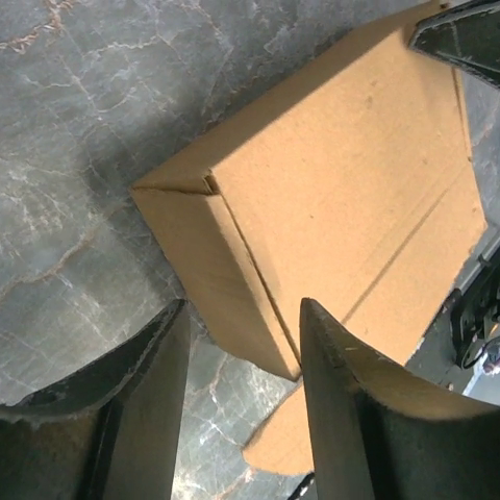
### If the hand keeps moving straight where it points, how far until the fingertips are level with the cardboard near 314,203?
Approx. 4 cm

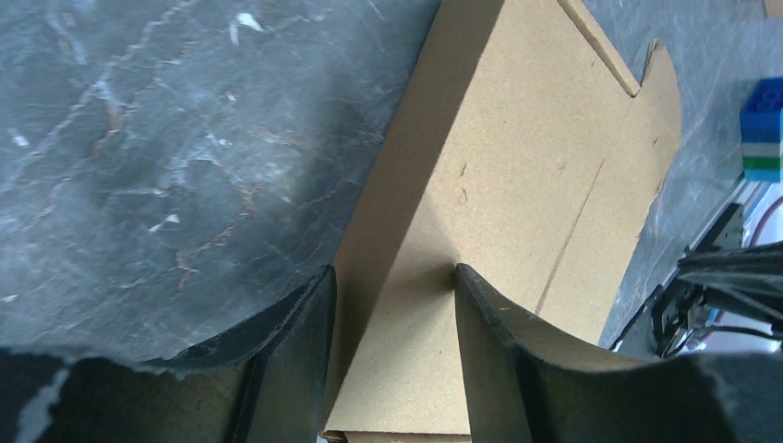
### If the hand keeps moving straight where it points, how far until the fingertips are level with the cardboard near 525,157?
Approx. 4 cm

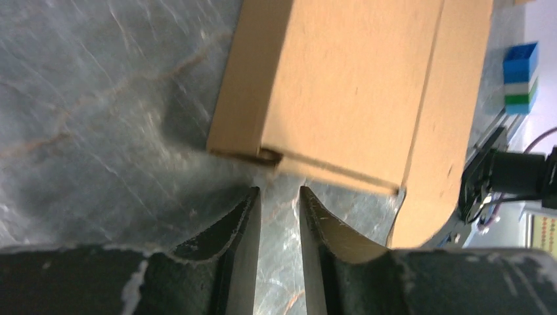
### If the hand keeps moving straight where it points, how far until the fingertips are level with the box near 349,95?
Approx. 2 cm

